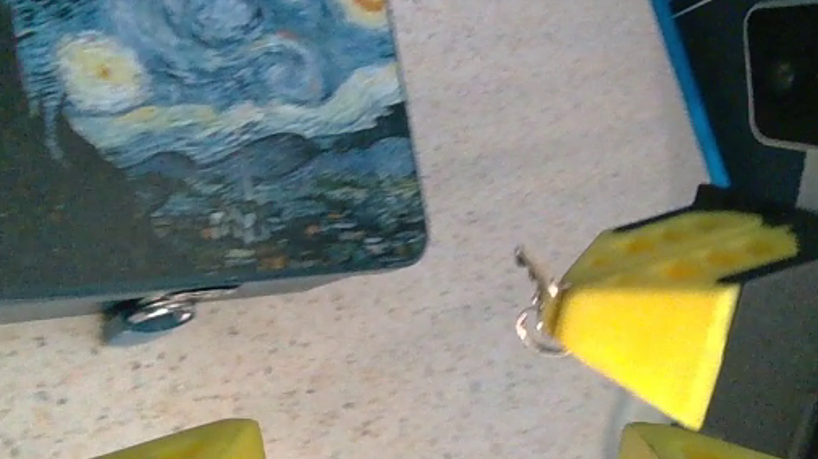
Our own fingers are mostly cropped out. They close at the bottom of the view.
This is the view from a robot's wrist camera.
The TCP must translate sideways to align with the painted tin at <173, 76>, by 8.0 cm to the left.
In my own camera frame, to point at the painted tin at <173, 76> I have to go up.
